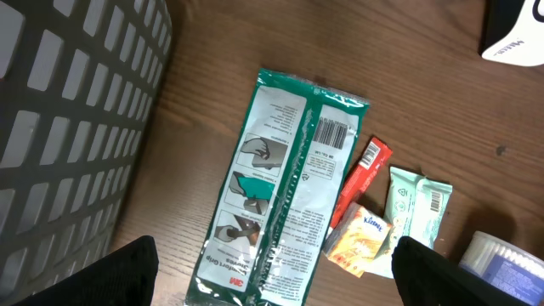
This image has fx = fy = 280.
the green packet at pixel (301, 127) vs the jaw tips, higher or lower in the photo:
Higher.
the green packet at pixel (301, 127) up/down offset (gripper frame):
4.5 cm down.
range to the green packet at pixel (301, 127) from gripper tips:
24.1 cm.
